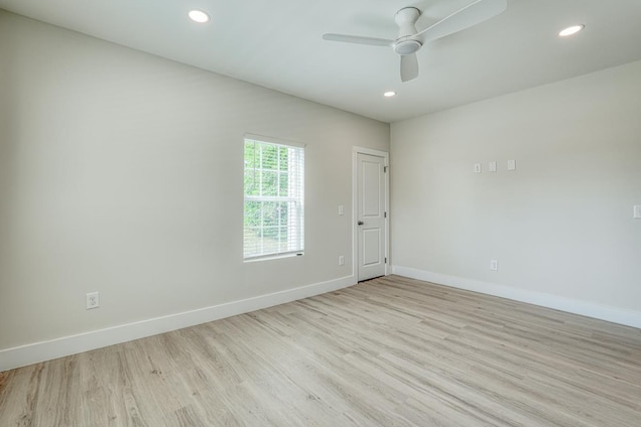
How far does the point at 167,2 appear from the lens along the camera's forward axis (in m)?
2.06

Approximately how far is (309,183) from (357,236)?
1228mm

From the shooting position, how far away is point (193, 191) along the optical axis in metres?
2.96

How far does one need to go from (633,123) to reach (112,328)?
5419 millimetres

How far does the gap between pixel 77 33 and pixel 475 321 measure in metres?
4.59

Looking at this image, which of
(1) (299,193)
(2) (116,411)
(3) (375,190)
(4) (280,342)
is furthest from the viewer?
(3) (375,190)

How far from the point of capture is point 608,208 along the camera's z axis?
3054mm

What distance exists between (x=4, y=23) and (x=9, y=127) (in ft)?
2.55

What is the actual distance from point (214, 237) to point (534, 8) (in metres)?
3.41

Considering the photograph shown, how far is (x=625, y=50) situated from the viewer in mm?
2682

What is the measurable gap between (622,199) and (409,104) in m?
2.62

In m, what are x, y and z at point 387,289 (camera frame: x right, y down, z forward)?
(0.99, 1.13, 4.21)

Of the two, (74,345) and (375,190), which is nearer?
(74,345)

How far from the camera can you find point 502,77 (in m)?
3.22

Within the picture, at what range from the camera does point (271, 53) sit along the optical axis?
9.00 feet

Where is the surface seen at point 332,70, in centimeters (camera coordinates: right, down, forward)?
(13, -154, 307)

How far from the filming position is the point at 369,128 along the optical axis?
4764 mm

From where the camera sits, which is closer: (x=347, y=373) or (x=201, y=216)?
(x=347, y=373)

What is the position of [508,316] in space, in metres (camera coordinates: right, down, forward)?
(2.09, 1.15, 3.16)

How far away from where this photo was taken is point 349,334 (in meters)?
2.73

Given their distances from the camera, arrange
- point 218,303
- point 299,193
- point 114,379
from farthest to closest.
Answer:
point 299,193, point 218,303, point 114,379

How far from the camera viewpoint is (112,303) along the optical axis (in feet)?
8.31

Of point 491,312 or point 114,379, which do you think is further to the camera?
point 491,312
